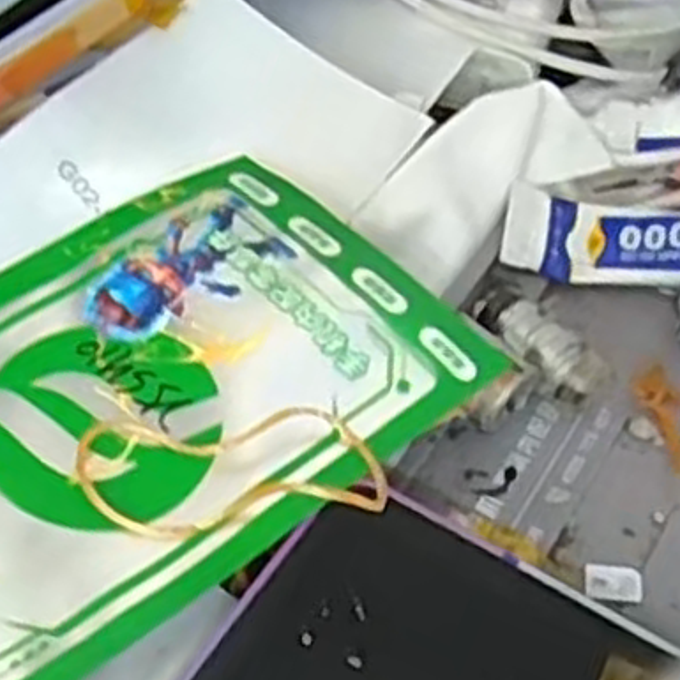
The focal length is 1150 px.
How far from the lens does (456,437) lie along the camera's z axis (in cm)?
30.3

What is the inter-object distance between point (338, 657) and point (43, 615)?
0.063 m

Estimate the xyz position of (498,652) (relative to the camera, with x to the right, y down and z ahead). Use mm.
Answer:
(33, 66, 246)

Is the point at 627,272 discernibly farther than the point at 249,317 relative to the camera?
Yes

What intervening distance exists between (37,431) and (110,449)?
0.057 ft

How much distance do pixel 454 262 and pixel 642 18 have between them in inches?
4.57

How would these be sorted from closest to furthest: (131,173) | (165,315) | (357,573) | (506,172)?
(357,573) → (165,315) → (131,173) → (506,172)

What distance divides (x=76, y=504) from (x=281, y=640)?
0.174 ft

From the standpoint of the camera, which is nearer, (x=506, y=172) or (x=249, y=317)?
(x=249, y=317)

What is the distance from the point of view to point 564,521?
0.289 m

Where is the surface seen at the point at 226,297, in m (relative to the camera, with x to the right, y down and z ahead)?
(-0.028, -0.011, 0.285)

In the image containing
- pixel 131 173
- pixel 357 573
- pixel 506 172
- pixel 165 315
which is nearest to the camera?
pixel 357 573

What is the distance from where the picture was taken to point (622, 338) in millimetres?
327

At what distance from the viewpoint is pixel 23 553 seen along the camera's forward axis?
23.7 centimetres

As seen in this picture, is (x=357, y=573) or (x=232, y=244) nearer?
(x=357, y=573)

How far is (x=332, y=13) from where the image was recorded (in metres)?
0.367

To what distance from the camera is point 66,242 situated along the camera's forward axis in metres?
0.291

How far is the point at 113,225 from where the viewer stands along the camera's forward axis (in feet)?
0.973

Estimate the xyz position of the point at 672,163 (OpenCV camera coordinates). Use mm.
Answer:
(98, -53, 358)

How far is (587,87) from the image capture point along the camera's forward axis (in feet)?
1.200

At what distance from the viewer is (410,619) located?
249mm

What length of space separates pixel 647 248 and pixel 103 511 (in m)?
0.176
